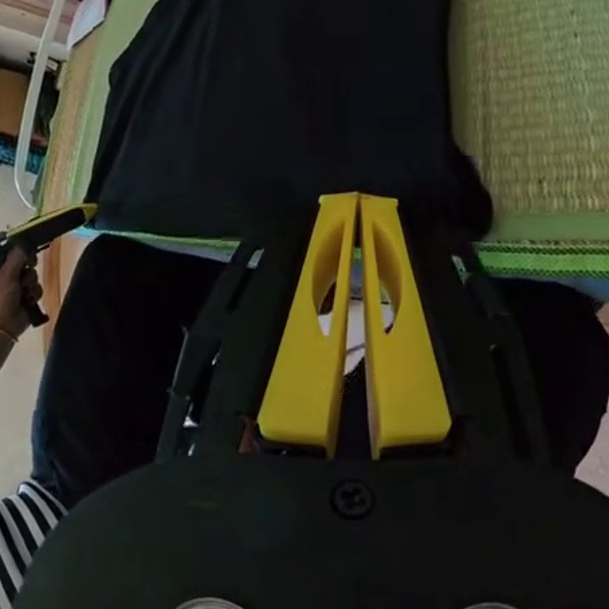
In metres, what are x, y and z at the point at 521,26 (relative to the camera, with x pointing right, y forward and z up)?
(0.149, 0.181, 0.186)

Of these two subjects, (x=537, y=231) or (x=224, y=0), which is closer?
(x=537, y=231)

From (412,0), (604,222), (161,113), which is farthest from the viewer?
(161,113)

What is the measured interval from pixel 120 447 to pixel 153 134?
45.6 cm

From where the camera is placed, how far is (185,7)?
17.39 inches

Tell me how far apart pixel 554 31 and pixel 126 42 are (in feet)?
2.73

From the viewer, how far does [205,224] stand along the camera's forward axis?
41.7 centimetres

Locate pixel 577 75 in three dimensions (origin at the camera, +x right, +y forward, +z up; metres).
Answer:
(0.172, 0.165, 0.135)

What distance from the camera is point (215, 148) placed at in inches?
15.52

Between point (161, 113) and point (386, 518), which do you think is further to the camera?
point (161, 113)

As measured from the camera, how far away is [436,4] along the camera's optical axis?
0.20m

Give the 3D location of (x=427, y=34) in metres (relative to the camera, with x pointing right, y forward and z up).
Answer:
(0.087, 0.215, 0.193)

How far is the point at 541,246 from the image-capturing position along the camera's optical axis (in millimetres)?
200

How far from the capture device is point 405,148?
0.24 metres

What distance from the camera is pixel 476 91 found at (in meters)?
0.21

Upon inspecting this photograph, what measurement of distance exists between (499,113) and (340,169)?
0.427ft

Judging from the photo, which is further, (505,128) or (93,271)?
(93,271)

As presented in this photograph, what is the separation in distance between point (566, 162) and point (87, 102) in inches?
40.43

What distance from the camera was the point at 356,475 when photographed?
2.22 inches

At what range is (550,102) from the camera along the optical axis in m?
0.18

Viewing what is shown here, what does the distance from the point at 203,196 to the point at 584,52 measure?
0.39 metres

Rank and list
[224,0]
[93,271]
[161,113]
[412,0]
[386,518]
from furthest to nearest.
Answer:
[93,271] → [161,113] → [224,0] → [412,0] → [386,518]

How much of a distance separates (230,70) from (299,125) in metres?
0.15
